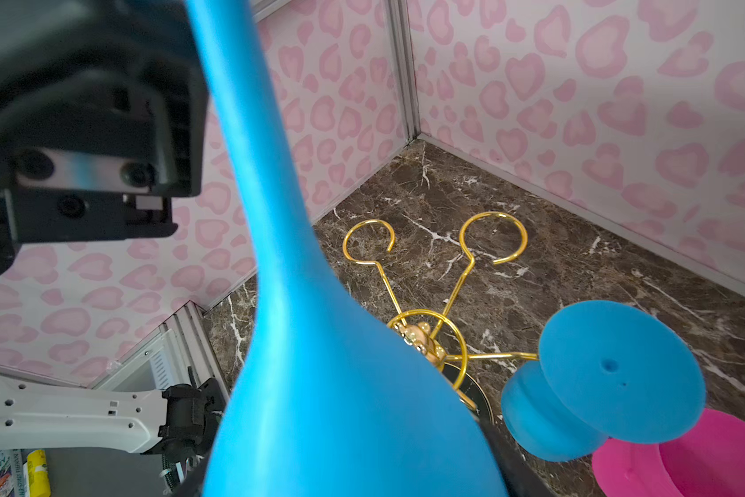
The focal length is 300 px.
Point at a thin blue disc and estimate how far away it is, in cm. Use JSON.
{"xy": [622, 371], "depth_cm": 17.0}
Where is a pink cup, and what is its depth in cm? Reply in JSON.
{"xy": [708, 488], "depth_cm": 27.2}
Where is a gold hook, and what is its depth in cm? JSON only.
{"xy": [483, 215], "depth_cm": 59.6}
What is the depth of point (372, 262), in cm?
62.0
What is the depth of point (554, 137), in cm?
54.9
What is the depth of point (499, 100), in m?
0.590
